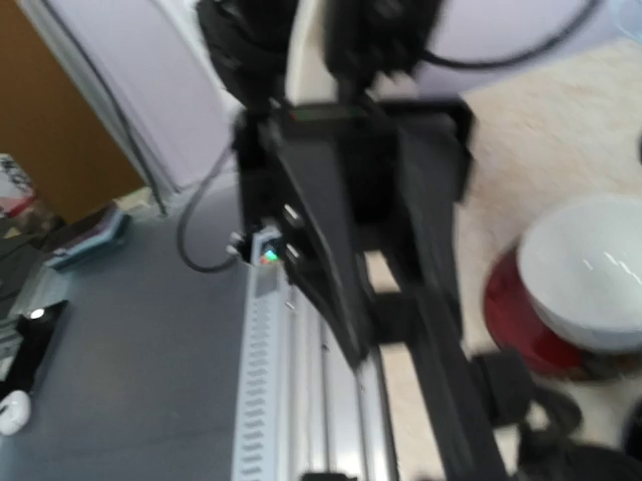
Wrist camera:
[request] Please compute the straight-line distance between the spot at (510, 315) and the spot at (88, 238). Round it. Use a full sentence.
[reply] The segment joining the spot at (510, 315) and the spot at (88, 238) has a length of 24 in.
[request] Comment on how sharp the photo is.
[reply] The photo is rather soft, with the black mechanism and much of the background blurred.
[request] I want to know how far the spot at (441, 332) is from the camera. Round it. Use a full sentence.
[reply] The picture puts the spot at (441, 332) at a depth of 6 in.
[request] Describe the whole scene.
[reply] A black mechanical arm or gripper with cables fills the middle of the view, next to a silver metal rail. A white bowl-like item and something dark red sit on a pale surface to the right. To the left is a dark grey surface with several small items at its edge.
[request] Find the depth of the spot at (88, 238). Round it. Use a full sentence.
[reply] The z-distance from the camera to the spot at (88, 238) is 29 in.
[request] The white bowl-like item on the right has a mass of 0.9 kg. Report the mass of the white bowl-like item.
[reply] The white bowl-like item has a mass of 0.9 kg.
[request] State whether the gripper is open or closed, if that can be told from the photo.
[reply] It can't be told for certain, because the black mechanism in the middle is blurry and its fingertips aren't clearly shown.
